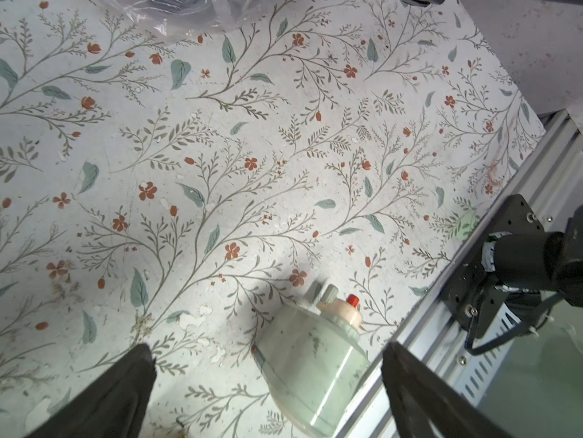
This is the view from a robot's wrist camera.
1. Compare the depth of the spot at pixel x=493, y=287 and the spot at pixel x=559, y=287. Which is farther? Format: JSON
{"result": "spot at pixel x=493, y=287"}
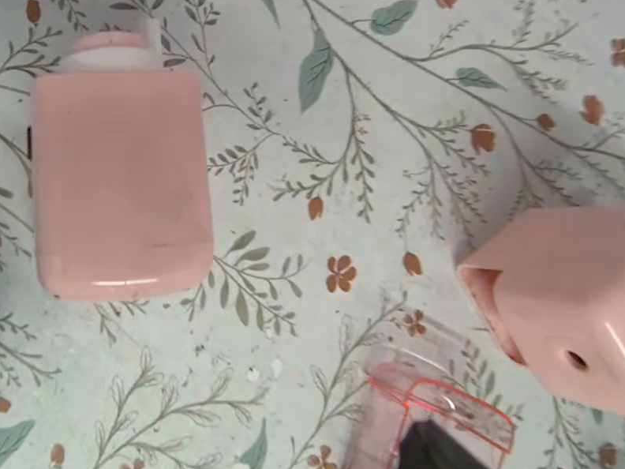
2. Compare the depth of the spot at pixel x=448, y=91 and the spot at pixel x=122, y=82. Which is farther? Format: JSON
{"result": "spot at pixel x=448, y=91"}
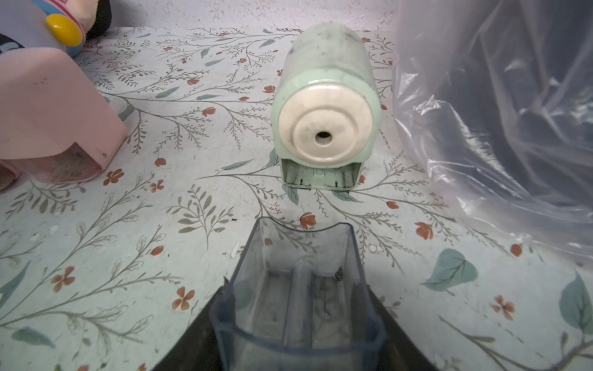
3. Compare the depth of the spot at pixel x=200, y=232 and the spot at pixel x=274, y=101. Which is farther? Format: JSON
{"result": "spot at pixel x=200, y=232"}
